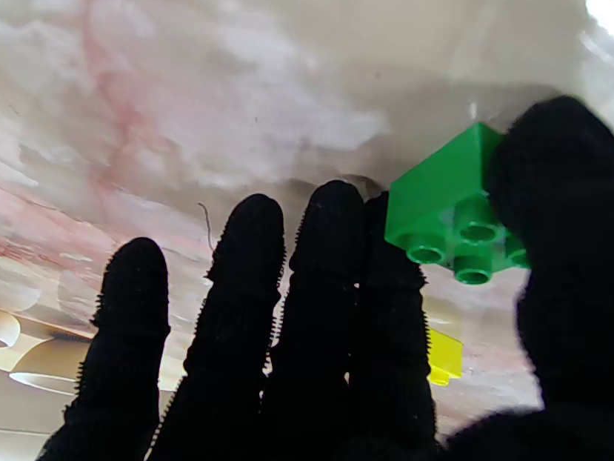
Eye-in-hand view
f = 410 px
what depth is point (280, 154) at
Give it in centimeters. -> About 12.2 centimeters.
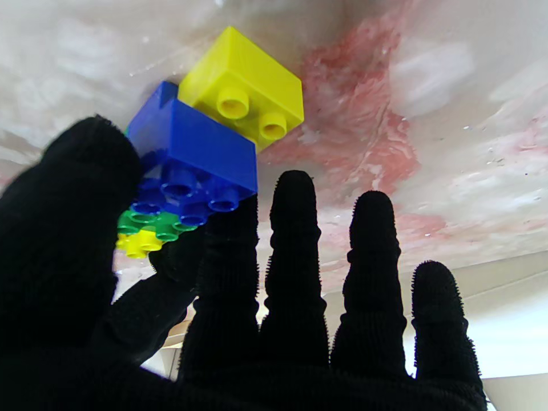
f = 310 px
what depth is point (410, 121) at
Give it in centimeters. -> About 14.7 centimeters.
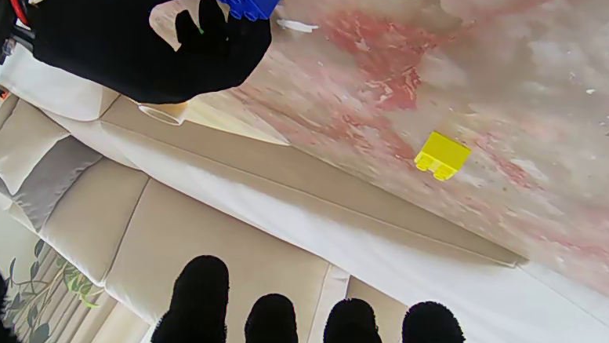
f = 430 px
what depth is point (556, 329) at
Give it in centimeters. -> About 51.4 centimeters.
